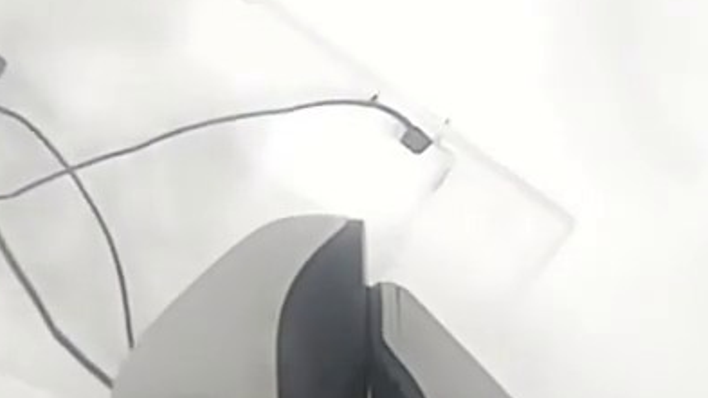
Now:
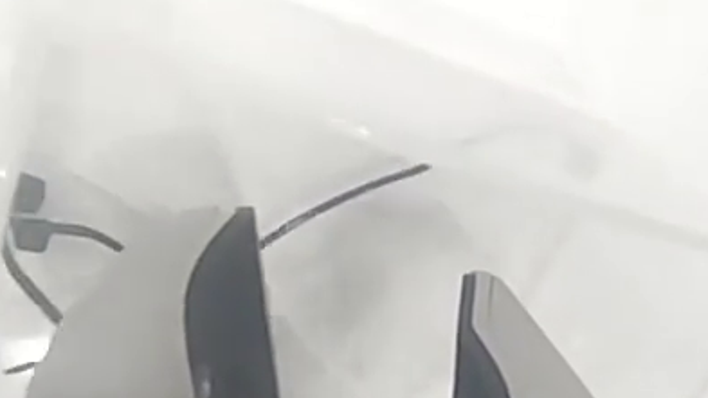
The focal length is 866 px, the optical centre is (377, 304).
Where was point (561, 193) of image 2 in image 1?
[495, 341]
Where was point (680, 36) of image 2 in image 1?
[571, 231]
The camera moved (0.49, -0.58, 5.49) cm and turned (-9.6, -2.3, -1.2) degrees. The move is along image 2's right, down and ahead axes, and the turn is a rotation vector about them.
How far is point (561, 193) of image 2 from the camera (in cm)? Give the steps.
Same point in image 1: (495, 341)
Lens distortion: small
Without the rotation = (495, 341) rotated by (9.6, 2.3, 1.2) degrees = (532, 198)
Parallax in x = 532 − 561 = -29 px
Pixels from centre = 532 − 377 = 155 px
Depth = (focal length × move right − pixels from centre × move ahead) / parallax = (866 × 0.49 − 155 × 5.49) / (-29) = (424.34 − 850.95) / (-29) = -426.61 / (-29) = 14.7 cm
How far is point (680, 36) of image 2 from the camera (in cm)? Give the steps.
Same point in image 1: (571, 231)
Lens distortion: small
Without the rotation = (571, 231) rotated by (9.6, 2.3, 1.2) degrees = (617, 85)
Parallax in x = 617 − 680 = -63 px
Pixels from centre = 617 − 377 = 240 px
Depth = (focal length × move right − pixels from centre × move ahead) / parallax = (866 × 0.49 − 240 × 5.49) / (-63) = (424.34 − 1317.6) / (-63) = -893.26 / (-63) = 14.2 cm
